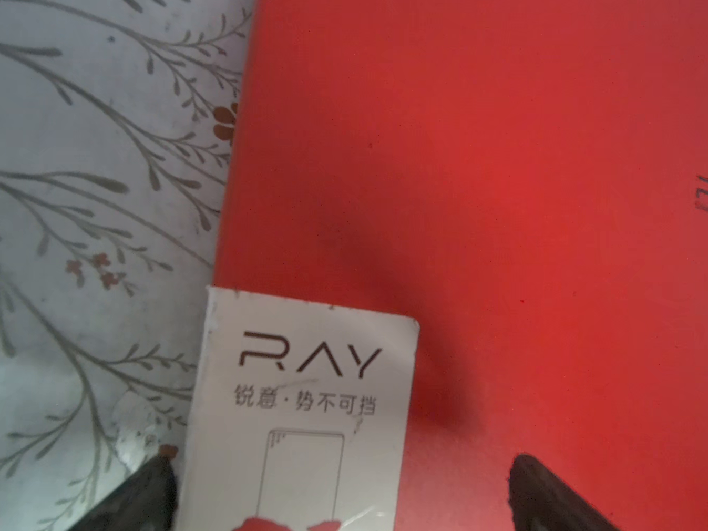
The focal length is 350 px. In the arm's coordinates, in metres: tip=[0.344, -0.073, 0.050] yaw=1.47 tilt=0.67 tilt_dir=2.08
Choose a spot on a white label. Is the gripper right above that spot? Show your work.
White label: at (286, 512)
Where the gripper would land: (343, 479)
Error right in the image ~ -0.016 m
Error up in the image ~ -0.003 m
Image right, in the arm's axes = (cos(yaw), sin(yaw)) = (cos(1.47), sin(1.47)) = (0.101, 0.995)
Image up, in the arm's axes = (-sin(yaw), cos(yaw)) = (-0.995, 0.101)
Move = error right * image right + error up * image up = -0.016 * (0.101, 0.995) + (-0.003) * (-0.995, 0.101) = (0.001, -0.016) m
New position = tip + move = (0.344, -0.073) + (0.001, -0.016) = (0.345, -0.089) m
Length of the move = sqrt(0.001**2 + (-0.016)**2) = 0.016 m
Lined up (within 0.02 m)? 0.016 < 0.02, so yes
